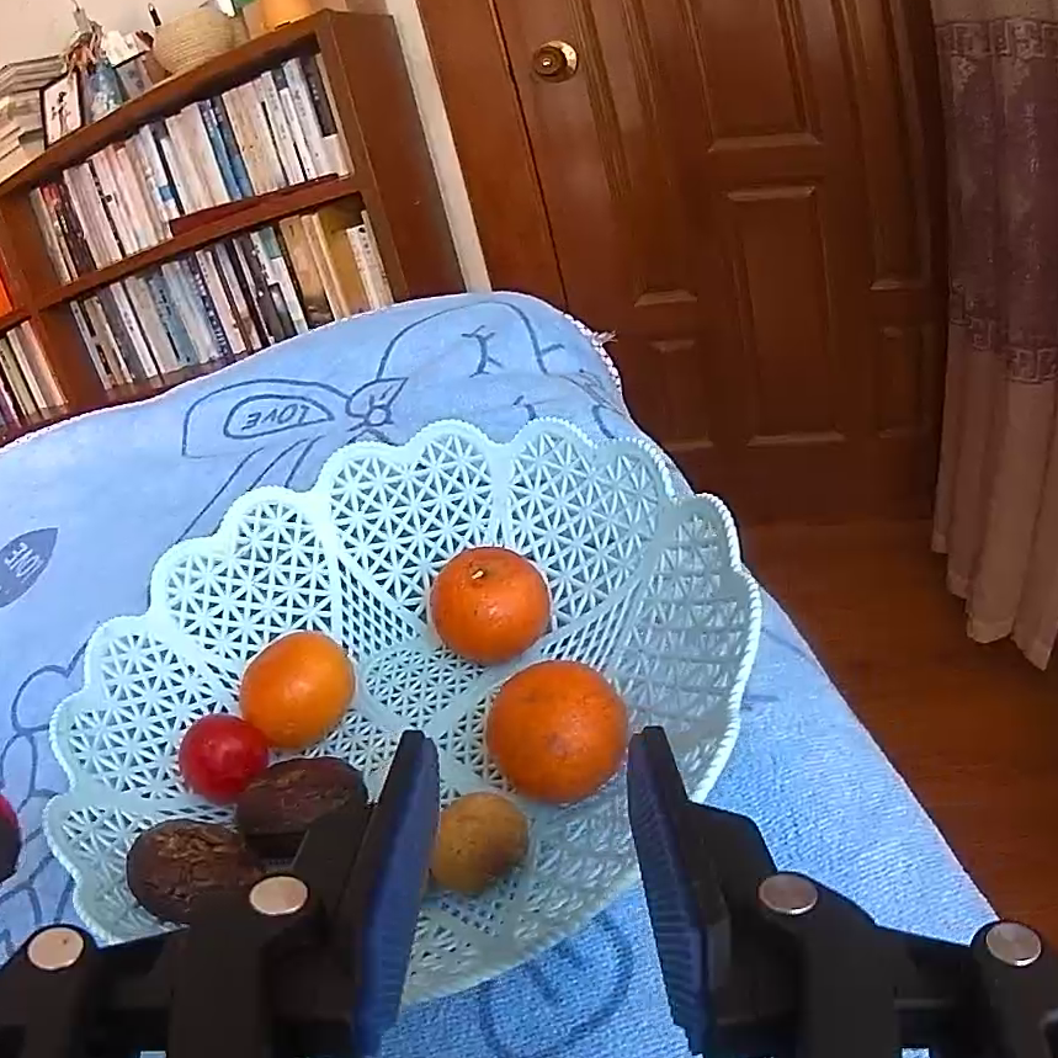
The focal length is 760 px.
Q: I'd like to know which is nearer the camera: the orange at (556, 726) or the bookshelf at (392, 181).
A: Between the orange at (556, 726) and the bookshelf at (392, 181), the lens is nearest to the orange.
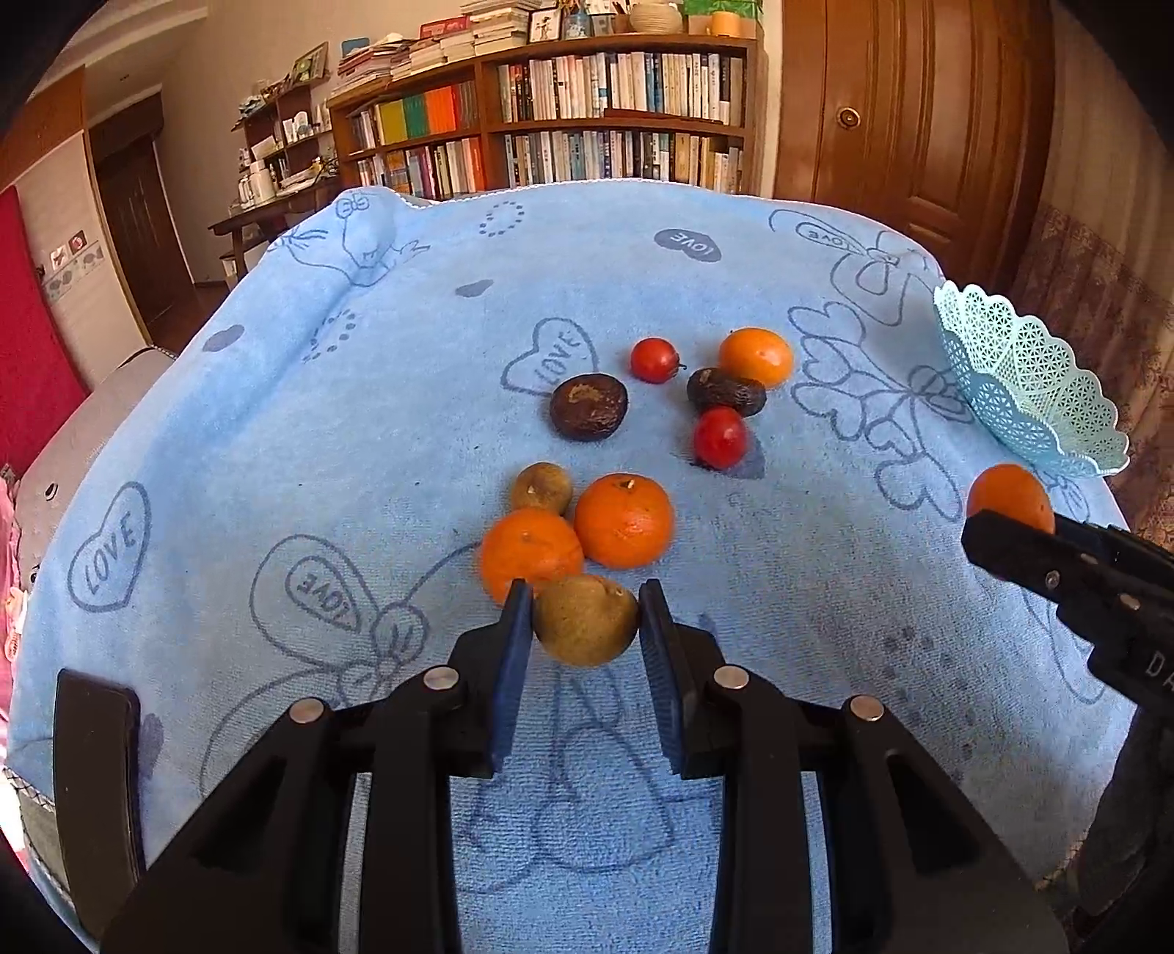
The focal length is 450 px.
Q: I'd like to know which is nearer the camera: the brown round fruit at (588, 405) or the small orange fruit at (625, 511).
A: Between the brown round fruit at (588, 405) and the small orange fruit at (625, 511), the lens is nearest to the small orange fruit.
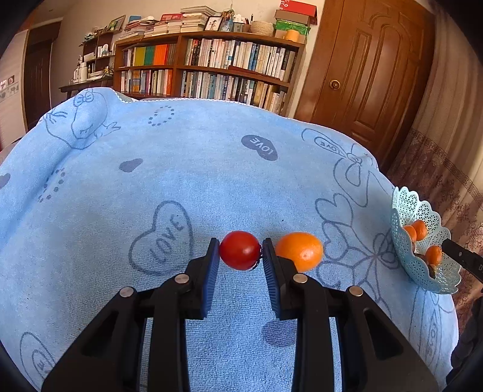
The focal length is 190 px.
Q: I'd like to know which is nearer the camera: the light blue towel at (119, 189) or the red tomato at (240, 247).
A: Between the light blue towel at (119, 189) and the red tomato at (240, 247), the lens is nearest to the red tomato.
